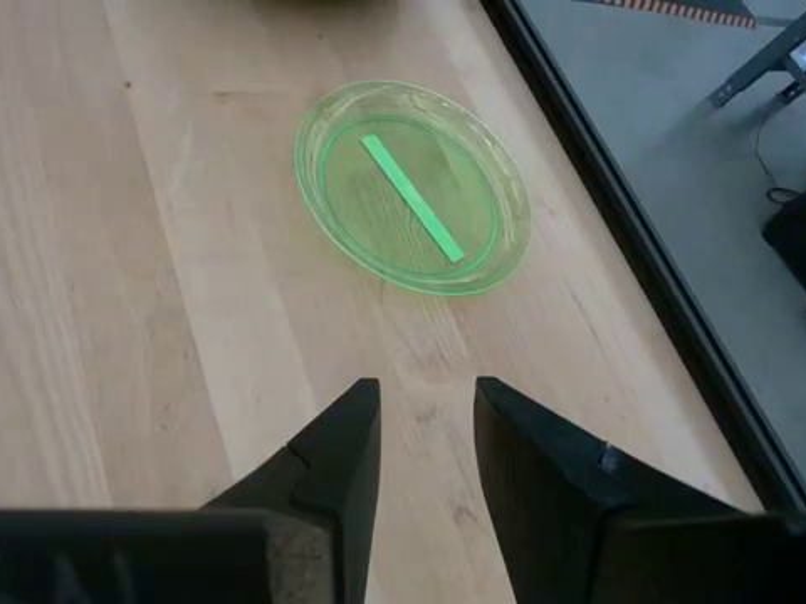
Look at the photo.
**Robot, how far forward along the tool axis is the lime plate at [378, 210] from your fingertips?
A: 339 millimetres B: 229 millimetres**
B

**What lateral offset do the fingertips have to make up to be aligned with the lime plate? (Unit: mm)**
Left 7 millimetres

